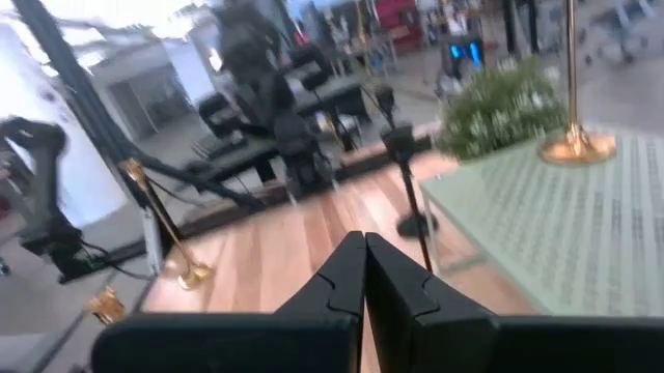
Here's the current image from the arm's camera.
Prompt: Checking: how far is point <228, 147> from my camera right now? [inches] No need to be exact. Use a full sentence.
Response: From where the picture was taken, point <228, 147> is about 47in away.

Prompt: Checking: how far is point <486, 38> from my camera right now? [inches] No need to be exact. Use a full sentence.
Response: From where the picture was taken, point <486, 38> is about 182in away.

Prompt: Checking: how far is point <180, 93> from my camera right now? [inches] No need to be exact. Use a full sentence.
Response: From where the picture was taken, point <180, 93> is about 170in away.

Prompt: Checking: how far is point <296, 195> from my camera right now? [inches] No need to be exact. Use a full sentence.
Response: From where the picture was taken, point <296, 195> is about 31in away.

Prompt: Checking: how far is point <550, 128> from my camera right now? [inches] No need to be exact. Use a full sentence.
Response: From where the picture was taken, point <550, 128> is about 16in away.

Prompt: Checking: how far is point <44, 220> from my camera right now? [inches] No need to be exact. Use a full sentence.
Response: From where the picture was taken, point <44, 220> is about 28in away.

